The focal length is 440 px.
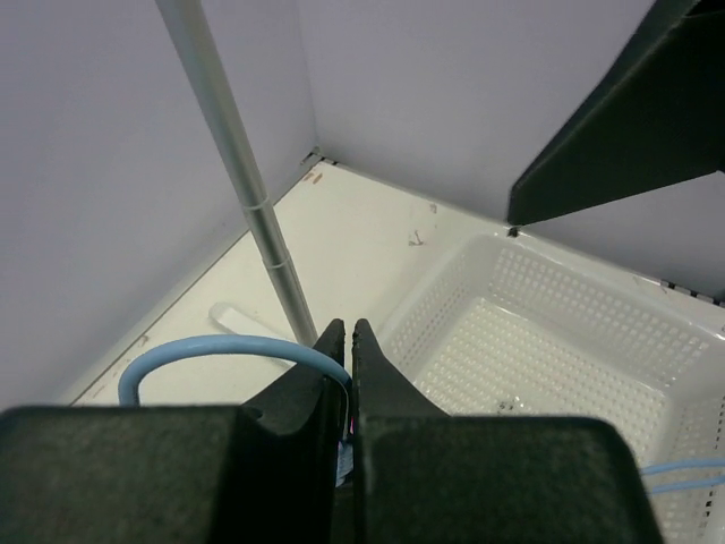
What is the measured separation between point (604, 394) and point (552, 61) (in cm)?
42.3

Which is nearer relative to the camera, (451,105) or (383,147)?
(451,105)

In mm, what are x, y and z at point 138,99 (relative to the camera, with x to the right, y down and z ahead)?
(-277, -211, 523)

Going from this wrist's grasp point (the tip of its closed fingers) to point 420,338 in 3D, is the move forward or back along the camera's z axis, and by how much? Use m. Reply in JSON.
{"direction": "forward", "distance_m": 0.407}

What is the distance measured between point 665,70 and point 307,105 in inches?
30.41

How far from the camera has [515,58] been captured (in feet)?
1.891

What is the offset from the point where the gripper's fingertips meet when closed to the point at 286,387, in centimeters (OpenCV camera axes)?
(-0.9, -0.2, -5.8)

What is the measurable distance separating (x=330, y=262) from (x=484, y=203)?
29.4cm

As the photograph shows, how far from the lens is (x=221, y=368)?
0.591 meters

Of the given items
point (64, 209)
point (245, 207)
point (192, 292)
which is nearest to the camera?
point (245, 207)

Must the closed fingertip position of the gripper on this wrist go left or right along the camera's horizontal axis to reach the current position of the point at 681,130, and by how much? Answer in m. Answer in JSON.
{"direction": "right", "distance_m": 0.093}

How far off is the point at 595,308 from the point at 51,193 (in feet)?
2.116

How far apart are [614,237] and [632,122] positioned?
65.0 cm

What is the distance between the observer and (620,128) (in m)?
0.114

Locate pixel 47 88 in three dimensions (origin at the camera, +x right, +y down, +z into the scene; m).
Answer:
(-0.323, -0.186, 0.436)

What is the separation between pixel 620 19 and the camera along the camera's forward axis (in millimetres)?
490

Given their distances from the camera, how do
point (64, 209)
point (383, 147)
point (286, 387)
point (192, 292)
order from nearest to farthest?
point (286, 387), point (64, 209), point (192, 292), point (383, 147)

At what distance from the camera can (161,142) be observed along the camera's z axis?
57.2 centimetres

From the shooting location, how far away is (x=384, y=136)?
2.587 feet

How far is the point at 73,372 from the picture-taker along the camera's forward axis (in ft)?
1.934

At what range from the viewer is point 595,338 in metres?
0.563

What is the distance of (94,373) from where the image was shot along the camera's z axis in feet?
1.973

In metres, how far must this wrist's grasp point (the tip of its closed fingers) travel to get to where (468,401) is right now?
0.435

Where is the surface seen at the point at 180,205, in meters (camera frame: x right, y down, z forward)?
(-0.275, -0.102, 0.639)

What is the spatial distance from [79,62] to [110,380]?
0.389 meters

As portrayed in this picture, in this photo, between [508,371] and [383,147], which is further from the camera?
[383,147]

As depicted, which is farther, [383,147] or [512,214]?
[383,147]
